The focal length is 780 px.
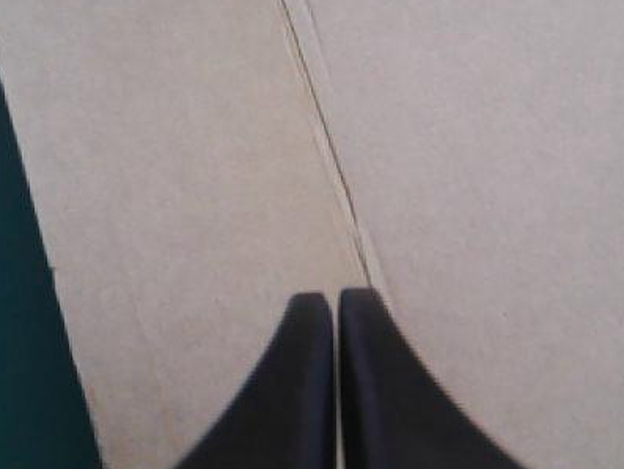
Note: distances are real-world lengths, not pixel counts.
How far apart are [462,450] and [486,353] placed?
0.20 meters

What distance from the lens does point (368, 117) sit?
275 mm

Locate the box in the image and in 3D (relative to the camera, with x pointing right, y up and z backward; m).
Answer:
(538,88), at (0.081, 0.052, -0.275)

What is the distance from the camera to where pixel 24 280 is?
27.6 centimetres

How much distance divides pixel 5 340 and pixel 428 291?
0.480 feet

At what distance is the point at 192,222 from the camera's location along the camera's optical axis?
0.904ft

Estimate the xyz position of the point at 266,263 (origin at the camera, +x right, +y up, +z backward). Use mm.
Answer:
(-16, -10, -275)

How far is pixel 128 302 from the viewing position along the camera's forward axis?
0.904ft

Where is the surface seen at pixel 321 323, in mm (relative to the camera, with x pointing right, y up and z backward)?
(1, -12, -104)

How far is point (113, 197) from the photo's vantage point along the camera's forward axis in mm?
276

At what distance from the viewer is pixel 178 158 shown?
276 millimetres

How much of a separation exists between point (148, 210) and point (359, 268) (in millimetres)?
77

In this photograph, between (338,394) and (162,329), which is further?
(162,329)

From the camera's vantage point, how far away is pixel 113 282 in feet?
0.90

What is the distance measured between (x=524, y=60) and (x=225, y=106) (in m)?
0.11

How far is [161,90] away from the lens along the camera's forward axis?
276 mm

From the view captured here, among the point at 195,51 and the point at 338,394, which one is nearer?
the point at 338,394
